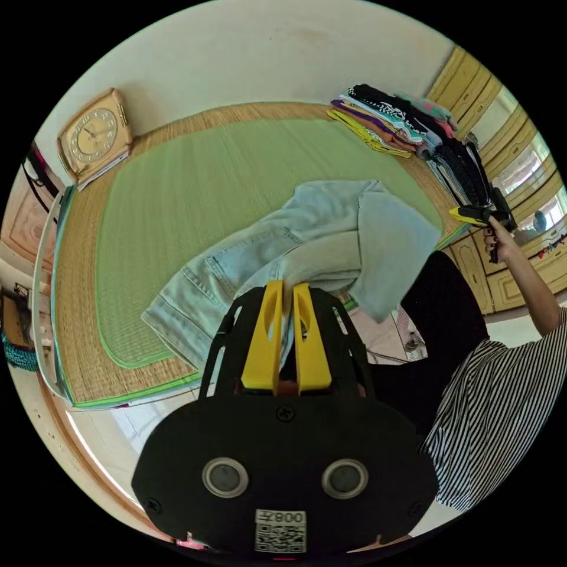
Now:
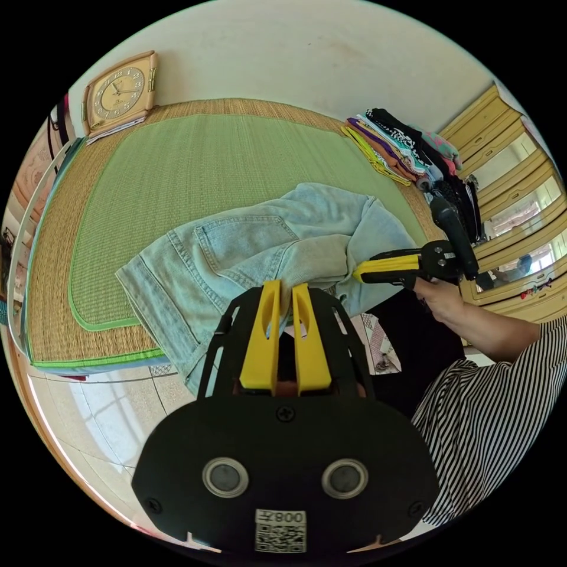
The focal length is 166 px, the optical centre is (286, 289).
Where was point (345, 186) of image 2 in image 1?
[345, 176]
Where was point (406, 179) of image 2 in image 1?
[405, 152]
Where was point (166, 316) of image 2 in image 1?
[200, 345]
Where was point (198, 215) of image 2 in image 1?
[206, 243]
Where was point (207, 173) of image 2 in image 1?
[204, 198]
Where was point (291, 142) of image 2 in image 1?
[280, 142]
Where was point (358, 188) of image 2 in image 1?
[359, 174]
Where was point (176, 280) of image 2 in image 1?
[201, 311]
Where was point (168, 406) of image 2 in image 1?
hidden
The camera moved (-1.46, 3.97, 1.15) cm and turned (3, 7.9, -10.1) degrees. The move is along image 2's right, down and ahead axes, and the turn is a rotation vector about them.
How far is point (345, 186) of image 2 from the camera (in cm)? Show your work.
Match in image 1: (345, 176)
Lens distortion: too large to triangulate
Estimated depth ≈ 49.4 cm
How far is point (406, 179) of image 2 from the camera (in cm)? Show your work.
Match in image 1: (405, 152)
Lens distortion: too large to triangulate
Estimated depth ≈ 69.8 cm
